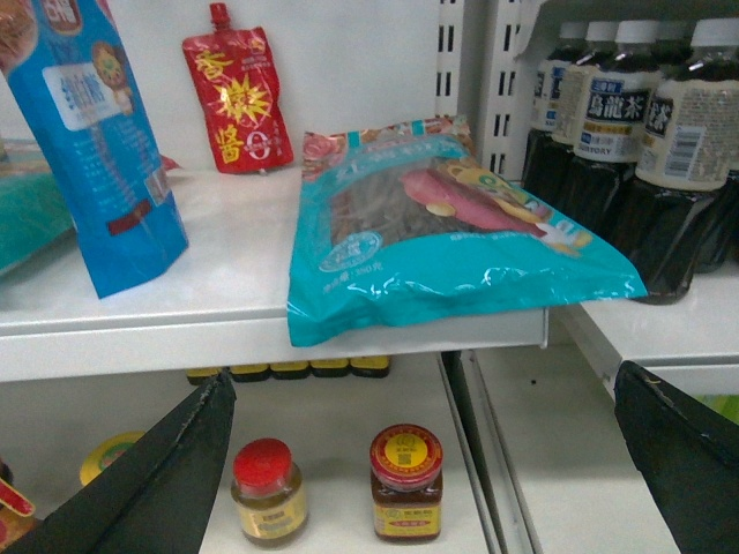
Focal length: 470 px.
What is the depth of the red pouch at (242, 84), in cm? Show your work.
Actual size ≈ 9.2 cm
Endpoints: (199, 98), (276, 75)
Size in pixels = sqrt((276 - 199)^2 + (98 - 75)^2) = 80 px
Distance from the camera = focal length * actual size / size in pixels = 470 * 9.2 / 80 = 54.0 cm
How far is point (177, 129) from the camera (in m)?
0.553
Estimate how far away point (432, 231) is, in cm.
29.3
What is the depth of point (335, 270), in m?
0.285
